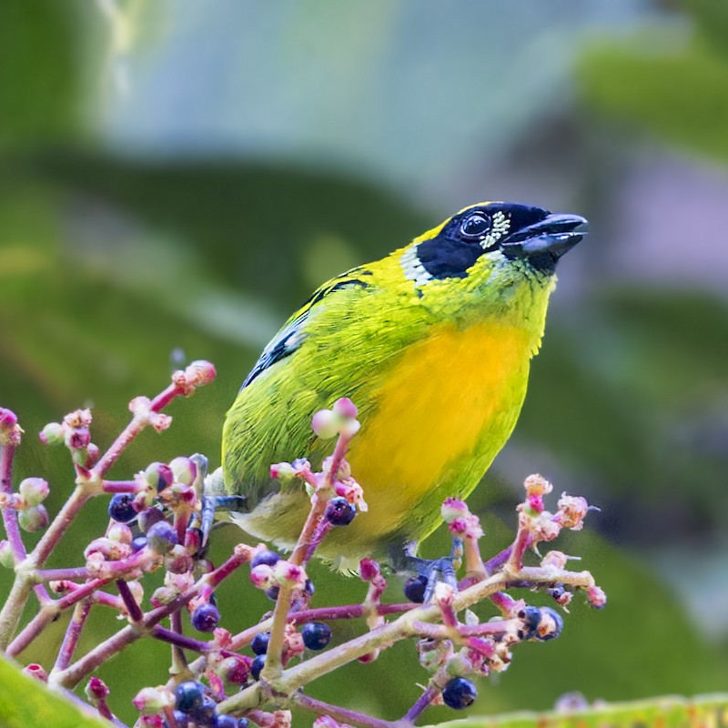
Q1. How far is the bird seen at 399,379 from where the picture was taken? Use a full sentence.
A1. The distance from the camera to the bird seen at 399,379 is 0.41m.

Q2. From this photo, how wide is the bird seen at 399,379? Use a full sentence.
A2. The span of the bird seen at 399,379 from edge to edge is 0.05m.

